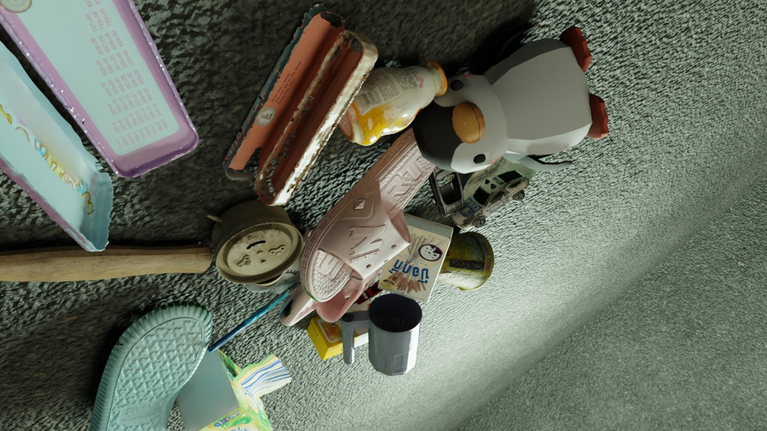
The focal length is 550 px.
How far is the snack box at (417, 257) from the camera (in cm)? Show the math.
Edges: (431, 220), (403, 295)
Real size parallel to the image plane ≈ 11.7 cm
Size in pixels = sqrt((431 - 403)^2 + (295 - 220)^2) = 80 px
Depth = focal length * real size / size in pixels = 550 * 11.7 / 80 = 80.4 cm
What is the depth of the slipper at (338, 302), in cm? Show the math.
Edges: (280, 321), (379, 269)
Real size parallel to the image plane ≈ 15.3 cm
Size in pixels = sqrt((379 - 280)^2 + (321 - 269)^2) = 112 px
Depth = focal length * real size / size in pixels = 550 * 15.3 / 112 = 75.1 cm
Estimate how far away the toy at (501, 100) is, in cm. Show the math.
Edges: (411, 126), (590, 62)
Real size parallel to the image plane ≈ 20.9 cm
Size in pixels = sqrt((590 - 411)^2 + (126 - 62)^2) = 190 px
Depth = focal length * real size / size in pixels = 550 * 20.9 / 190 = 60.5 cm
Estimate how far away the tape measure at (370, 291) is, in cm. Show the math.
Edges: (355, 302), (378, 285)
Real size parallel to the image plane ≈ 4.5 cm
Size in pixels = sqrt((378 - 355)^2 + (302 - 285)^2) = 29 px
Depth = focal length * real size / size in pixels = 550 * 4.5 / 29 = 85.3 cm
